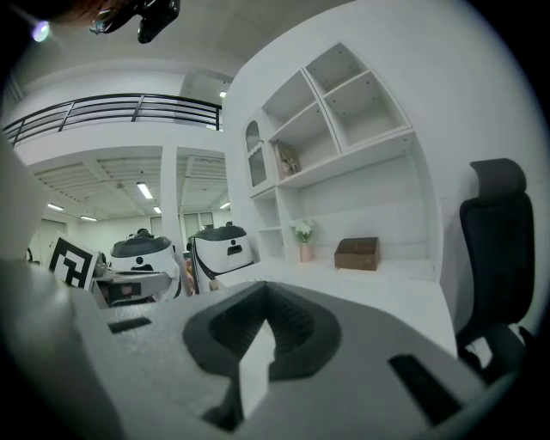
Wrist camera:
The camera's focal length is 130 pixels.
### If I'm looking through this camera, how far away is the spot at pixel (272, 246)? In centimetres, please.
102.1

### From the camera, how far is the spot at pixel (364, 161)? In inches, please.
19.8

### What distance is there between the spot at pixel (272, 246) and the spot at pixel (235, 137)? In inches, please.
60.3

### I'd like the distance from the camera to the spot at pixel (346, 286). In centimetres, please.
41.4

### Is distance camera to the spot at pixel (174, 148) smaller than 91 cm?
No.

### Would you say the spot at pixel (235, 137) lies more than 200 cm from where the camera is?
No.

